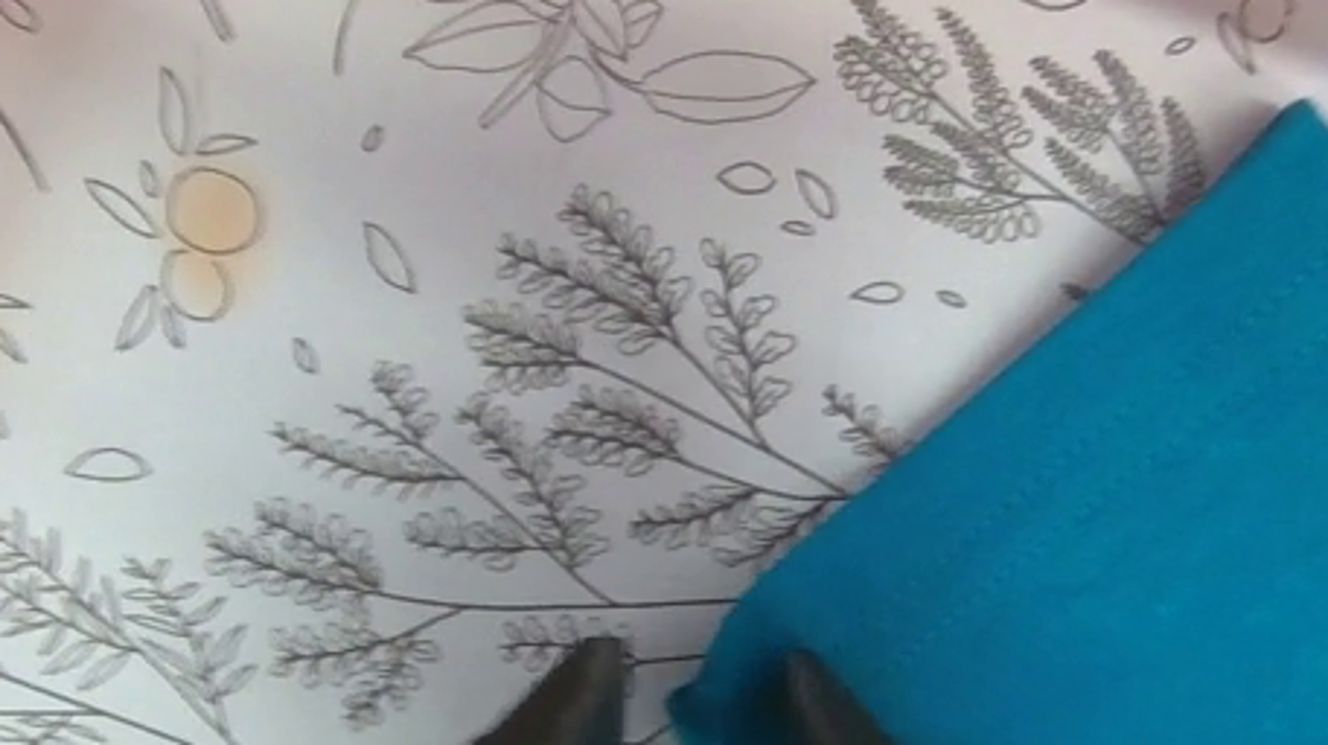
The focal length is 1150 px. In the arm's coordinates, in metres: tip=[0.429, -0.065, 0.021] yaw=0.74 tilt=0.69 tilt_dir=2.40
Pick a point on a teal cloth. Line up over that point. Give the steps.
Teal cloth: pixel (1274, 574)
Spot straight below the gripper: (695, 668)
Offset right in the image ~ 0.072 m
Offset up in the image ~ 0.015 m
Image right, in the arm's axes = (cos(yaw), sin(yaw)) = (cos(0.74), sin(0.74)) = (0.738, 0.674)
Image up, in the arm's axes = (-sin(yaw), cos(yaw)) = (-0.674, 0.738)
Move = offset right * image right + offset up * image up = 0.072 * (0.738, 0.674) + 0.015 * (-0.674, 0.738) = (0.043, 0.060) m
New position = tip + move = (0.429, -0.065) + (0.043, 0.060) = (0.472, -0.005) m
Length of the move = sqrt(0.043**2 + 0.060**2) = 0.074 m
Lined up before the move (within 0.02 m)? 0.074 >= 0.02, so no
